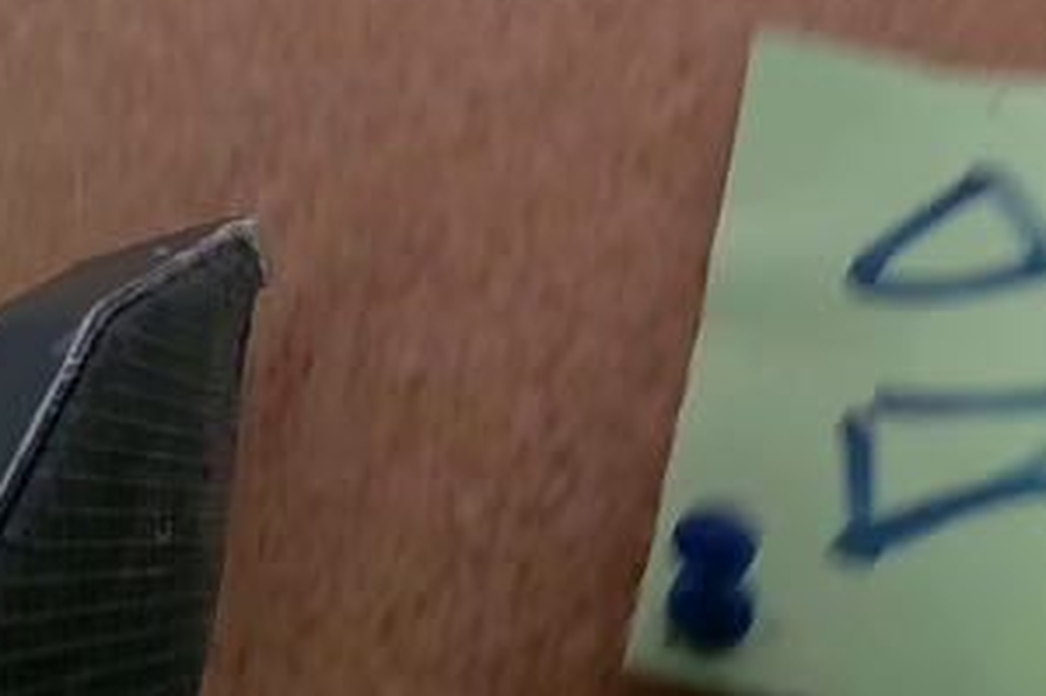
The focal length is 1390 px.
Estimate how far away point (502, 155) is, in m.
0.158
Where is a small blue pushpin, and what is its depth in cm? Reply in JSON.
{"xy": [708, 578], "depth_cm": 11.4}
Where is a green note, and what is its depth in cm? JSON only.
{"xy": [984, 410], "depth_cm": 12.6}
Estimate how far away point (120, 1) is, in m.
0.186
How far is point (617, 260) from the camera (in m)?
0.145
